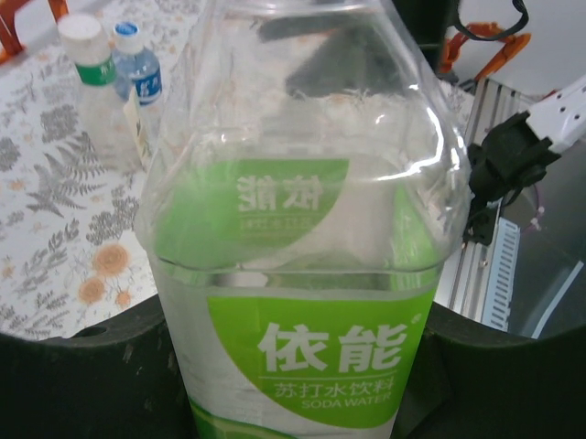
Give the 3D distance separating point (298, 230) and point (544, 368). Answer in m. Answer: It's about 0.043 m.
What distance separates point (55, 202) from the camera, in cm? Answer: That's 46.4 cm.
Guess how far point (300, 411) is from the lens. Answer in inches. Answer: About 3.2 in from the camera.
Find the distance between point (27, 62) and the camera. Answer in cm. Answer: Its depth is about 56.5 cm.
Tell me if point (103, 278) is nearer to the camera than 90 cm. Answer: yes
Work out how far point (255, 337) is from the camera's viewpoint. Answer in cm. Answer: 7.2 cm.
